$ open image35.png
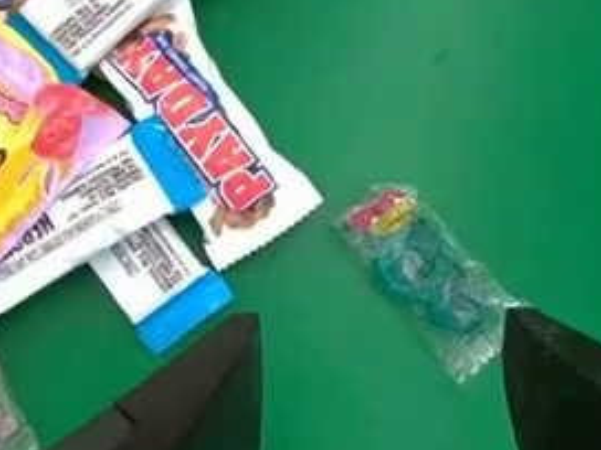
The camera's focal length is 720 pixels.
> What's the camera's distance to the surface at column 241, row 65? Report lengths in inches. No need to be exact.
11 inches
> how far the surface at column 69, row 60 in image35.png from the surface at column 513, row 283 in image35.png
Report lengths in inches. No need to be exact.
7 inches
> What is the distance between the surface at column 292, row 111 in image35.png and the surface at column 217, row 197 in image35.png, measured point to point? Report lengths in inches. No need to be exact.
2 inches
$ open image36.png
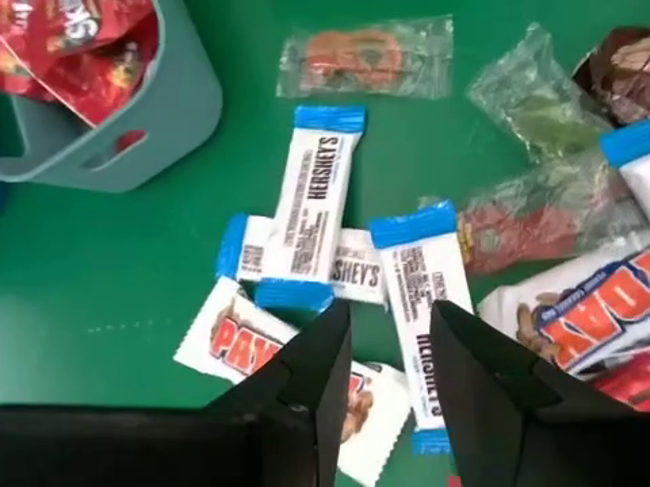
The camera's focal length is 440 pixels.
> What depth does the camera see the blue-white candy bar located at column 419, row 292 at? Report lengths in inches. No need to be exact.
6 inches
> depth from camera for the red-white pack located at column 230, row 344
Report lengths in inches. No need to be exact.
7 inches
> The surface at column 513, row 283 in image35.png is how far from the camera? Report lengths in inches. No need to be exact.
10 inches
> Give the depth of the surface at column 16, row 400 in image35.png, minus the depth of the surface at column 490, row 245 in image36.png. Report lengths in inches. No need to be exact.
3 inches
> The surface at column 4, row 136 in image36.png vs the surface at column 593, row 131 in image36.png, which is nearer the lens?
the surface at column 593, row 131 in image36.png
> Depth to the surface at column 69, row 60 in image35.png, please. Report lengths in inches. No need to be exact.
10 inches
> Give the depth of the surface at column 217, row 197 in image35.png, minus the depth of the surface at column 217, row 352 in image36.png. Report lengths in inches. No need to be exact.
2 inches
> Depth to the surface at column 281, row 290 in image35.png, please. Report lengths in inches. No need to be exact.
10 inches
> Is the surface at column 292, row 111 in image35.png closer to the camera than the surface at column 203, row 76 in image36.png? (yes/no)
no
